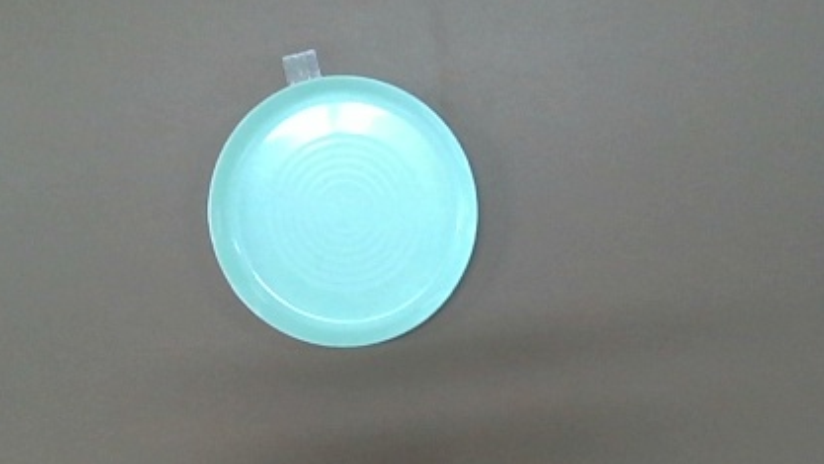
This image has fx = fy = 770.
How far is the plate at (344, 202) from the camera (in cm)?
52.7
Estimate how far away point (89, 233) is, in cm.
55.2
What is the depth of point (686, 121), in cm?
51.1
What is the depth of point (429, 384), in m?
0.550
